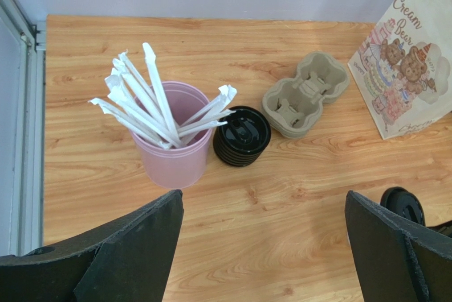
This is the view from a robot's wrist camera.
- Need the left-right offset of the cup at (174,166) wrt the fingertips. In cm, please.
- left: 12.6 cm
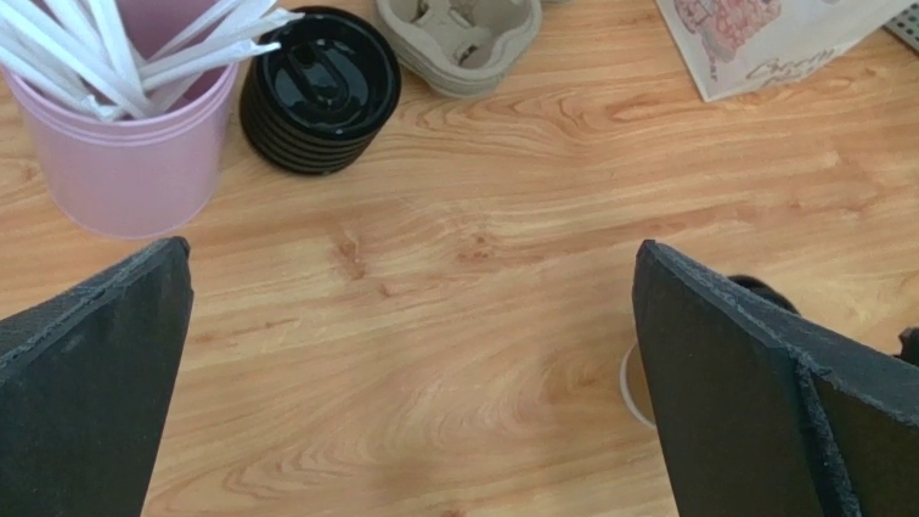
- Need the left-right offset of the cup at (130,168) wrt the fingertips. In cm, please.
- left: 13.8 cm
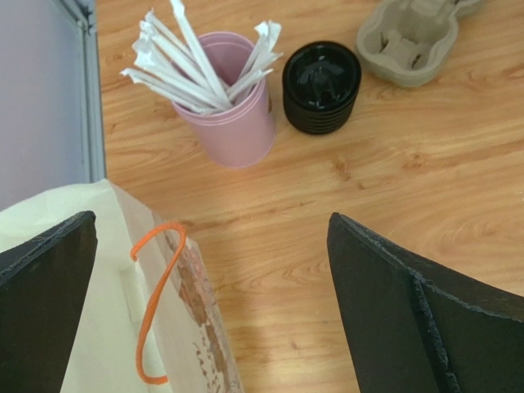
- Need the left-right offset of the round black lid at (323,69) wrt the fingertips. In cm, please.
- right: 12.9 cm
